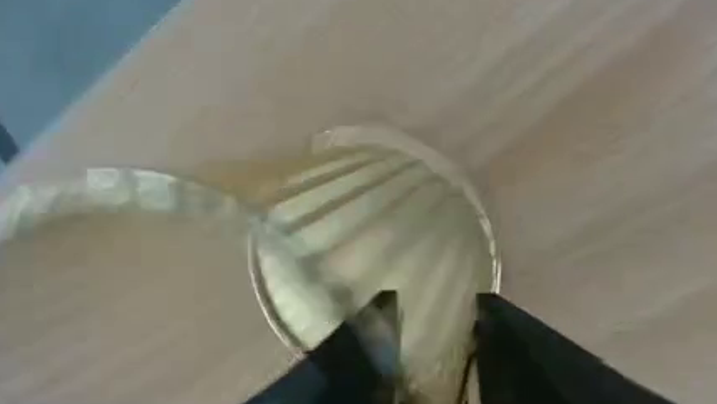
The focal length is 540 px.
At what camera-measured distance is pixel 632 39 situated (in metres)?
0.262

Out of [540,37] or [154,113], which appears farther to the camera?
[154,113]

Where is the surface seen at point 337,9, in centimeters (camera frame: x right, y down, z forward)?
(-1.1, -10.7, 30.7)

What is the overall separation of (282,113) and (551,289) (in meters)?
0.187

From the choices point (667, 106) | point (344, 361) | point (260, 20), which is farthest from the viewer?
point (260, 20)

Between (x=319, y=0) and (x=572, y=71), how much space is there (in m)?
0.143

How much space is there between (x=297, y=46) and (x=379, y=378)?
27.4 cm

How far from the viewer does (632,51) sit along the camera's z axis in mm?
263

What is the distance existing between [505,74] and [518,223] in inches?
3.17

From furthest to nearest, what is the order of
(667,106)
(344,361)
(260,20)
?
(260,20) > (667,106) > (344,361)

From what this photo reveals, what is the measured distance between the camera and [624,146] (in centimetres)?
27.1

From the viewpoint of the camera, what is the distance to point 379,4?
0.300 m

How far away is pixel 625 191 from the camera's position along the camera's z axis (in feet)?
0.901

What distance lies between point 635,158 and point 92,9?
4.170 feet

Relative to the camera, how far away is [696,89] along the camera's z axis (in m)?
0.256

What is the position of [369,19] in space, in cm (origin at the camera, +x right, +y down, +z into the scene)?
(0.6, -10.0, 30.3)

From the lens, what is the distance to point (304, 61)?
319 mm

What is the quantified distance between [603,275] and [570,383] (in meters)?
0.245

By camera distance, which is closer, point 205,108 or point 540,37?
point 540,37

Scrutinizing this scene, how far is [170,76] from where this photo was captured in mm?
347

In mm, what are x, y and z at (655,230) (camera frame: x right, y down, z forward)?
(155, 15, 273)

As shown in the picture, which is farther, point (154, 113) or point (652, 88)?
point (154, 113)

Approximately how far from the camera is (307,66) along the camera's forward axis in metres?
0.319
